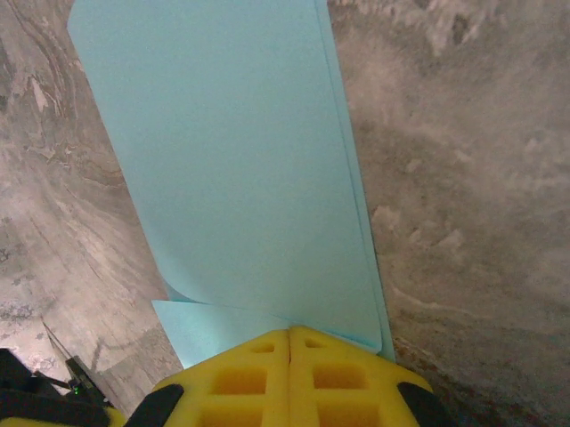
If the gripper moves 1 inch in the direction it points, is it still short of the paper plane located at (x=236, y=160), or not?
Nope
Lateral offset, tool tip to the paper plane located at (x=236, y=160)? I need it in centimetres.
left by 1.3
